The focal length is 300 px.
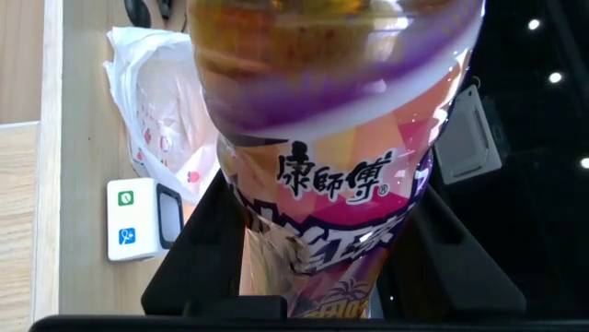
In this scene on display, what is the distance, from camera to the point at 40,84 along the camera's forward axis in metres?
0.29

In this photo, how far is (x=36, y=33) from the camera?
30.7 cm

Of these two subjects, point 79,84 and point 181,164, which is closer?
point 79,84

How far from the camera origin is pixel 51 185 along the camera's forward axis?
0.28 meters

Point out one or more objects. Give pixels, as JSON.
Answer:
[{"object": "bottle", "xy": [332, 138]}]

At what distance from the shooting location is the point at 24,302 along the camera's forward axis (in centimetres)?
23.7

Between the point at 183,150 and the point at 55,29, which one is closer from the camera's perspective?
the point at 55,29

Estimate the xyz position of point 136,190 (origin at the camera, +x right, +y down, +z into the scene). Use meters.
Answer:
(-0.184, 0.030, 0.358)

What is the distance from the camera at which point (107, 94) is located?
0.42 metres

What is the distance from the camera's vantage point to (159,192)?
378 mm

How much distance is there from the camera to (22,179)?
26.7 cm

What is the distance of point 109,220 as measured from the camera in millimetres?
339

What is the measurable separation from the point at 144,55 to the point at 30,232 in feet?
1.01

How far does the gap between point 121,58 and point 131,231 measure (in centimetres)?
25.4

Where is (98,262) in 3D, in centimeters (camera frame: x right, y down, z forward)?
(-21.1, 10.7, 32.9)

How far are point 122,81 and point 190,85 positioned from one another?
0.24m

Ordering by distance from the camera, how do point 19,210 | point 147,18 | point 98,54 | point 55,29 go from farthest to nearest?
point 147,18, point 98,54, point 55,29, point 19,210

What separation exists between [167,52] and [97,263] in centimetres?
39.7
